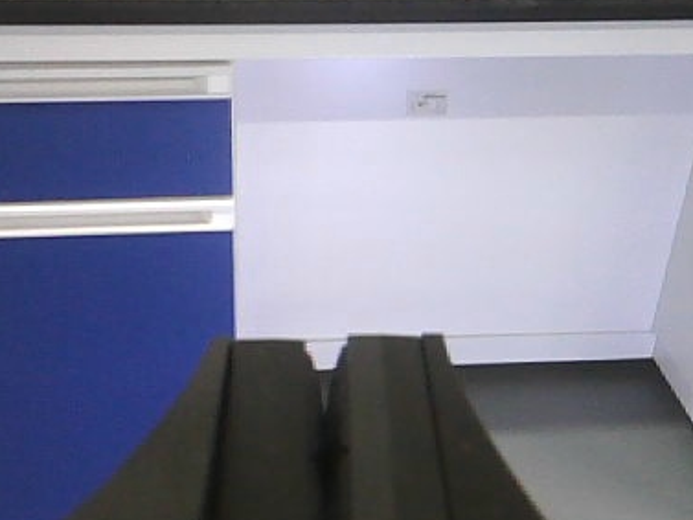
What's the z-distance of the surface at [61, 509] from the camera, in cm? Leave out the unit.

111.0

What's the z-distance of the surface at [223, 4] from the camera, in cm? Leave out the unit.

77.0

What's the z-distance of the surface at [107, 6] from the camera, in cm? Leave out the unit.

76.0

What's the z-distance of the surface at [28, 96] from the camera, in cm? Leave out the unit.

82.4

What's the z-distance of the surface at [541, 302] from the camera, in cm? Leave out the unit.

148.2

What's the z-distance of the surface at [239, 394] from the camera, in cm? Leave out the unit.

10.5

